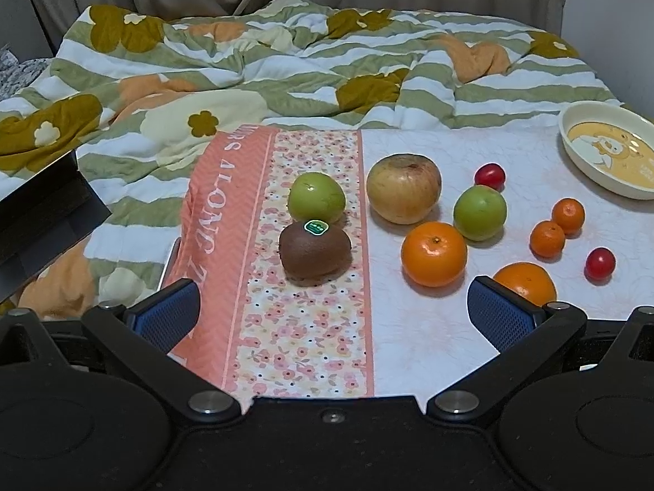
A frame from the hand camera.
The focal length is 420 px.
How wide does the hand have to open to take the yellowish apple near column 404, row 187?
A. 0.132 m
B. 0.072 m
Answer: B.
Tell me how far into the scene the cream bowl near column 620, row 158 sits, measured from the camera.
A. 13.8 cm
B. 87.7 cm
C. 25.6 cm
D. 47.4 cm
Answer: D.
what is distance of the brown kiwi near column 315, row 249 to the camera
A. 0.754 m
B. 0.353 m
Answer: B.
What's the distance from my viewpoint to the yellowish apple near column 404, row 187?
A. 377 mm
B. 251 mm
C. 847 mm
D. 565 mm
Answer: A.
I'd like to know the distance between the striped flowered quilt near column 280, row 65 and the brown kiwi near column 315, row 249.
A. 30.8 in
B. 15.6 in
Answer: A.
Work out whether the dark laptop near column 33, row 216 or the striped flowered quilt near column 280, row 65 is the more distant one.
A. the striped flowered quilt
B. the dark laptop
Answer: A.
